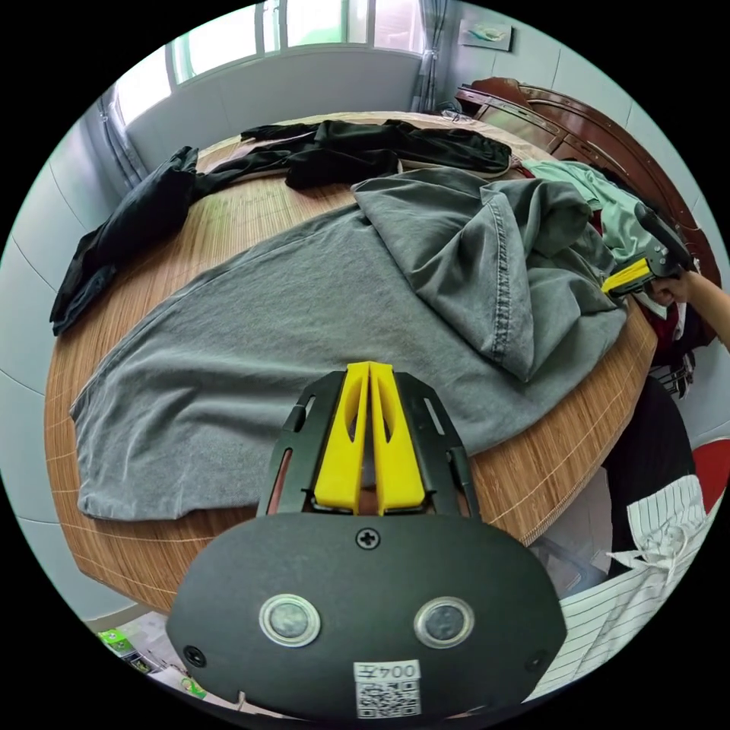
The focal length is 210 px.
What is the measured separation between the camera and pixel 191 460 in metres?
0.15

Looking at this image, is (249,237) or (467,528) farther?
(249,237)

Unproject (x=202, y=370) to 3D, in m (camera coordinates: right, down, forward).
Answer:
(-0.168, -0.001, 0.178)

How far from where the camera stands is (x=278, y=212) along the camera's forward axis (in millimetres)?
267

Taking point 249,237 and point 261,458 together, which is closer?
point 261,458

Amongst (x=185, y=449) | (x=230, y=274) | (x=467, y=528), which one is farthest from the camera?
(x=230, y=274)

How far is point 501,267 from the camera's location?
6.63 inches

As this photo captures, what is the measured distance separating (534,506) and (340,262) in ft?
1.07

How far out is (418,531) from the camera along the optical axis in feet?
0.15

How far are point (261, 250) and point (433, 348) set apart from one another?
0.24 metres

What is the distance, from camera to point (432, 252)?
0.21 m

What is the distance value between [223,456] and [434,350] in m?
0.21

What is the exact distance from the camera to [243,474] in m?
0.15

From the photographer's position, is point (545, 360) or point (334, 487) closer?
point (334, 487)

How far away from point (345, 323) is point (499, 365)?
15.0cm

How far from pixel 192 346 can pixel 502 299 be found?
32.1cm

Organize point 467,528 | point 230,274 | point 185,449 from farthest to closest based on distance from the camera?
point 230,274
point 185,449
point 467,528

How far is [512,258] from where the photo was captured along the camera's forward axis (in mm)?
165

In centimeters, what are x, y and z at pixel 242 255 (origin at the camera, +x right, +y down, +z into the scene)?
(-16.7, -15.4, 23.1)

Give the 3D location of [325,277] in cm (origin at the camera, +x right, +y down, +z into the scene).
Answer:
(-4.8, -10.3, 21.7)

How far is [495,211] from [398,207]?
0.398ft

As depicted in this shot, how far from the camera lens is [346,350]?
186 millimetres

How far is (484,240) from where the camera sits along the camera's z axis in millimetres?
179
